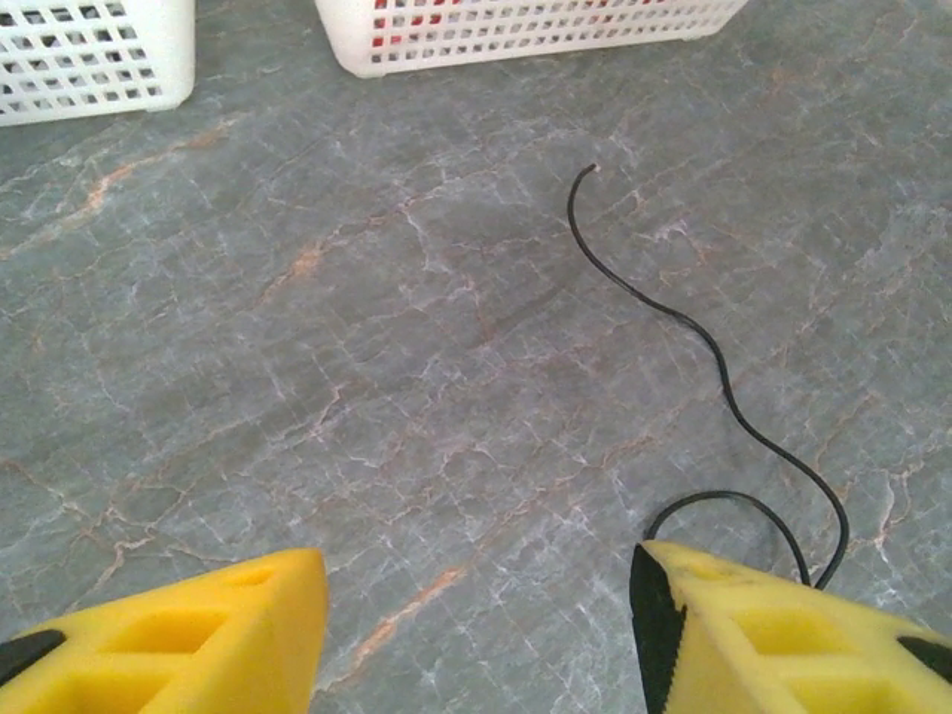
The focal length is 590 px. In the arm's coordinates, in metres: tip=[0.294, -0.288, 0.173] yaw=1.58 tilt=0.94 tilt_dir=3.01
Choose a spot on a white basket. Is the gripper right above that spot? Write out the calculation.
White basket: at (78, 58)
Where the gripper would land: (406, 623)
Offset right in the image ≈ -0.169 m
Offset up in the image ≈ 0.236 m
Image right, in the arm's axes = (cos(yaw), sin(yaw)) = (cos(1.58), sin(1.58)) = (-0.009, 1.000)
Image up, in the arm's axes = (-sin(yaw), cos(yaw)) = (-1.000, -0.009)
Move = offset right × image right + offset up × image up = -0.169 × (-0.009, 1.000) + 0.236 × (-1.000, -0.009) = (-0.234, -0.171) m
New position = tip + move = (0.294, -0.288) + (-0.234, -0.171) = (0.060, -0.459) m
Distance to move = √((-0.234)² + (-0.171)²) = 0.290 m
Lined up (within 0.02 m)? 0.290 ≥ 0.02, so no
